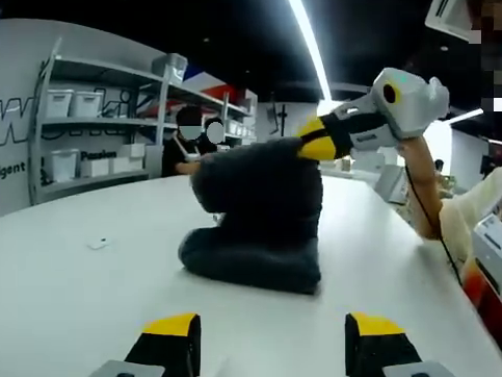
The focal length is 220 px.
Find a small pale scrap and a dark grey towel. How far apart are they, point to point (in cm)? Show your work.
Small pale scrap: at (99, 244), depth ≈ 29.2 cm
Dark grey towel: at (252, 256), depth ≈ 24.5 cm
Difference in the image plane ≈ 27.3 cm
Depth difference = 29.2 - 24.5 = 4.7 cm
Distance = √(difference in the image plane² + depth difference²) = √(27.3² + 4.7²) = 27.7 cm
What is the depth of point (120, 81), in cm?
181.1
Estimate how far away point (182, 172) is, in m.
1.473
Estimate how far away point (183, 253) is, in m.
0.256
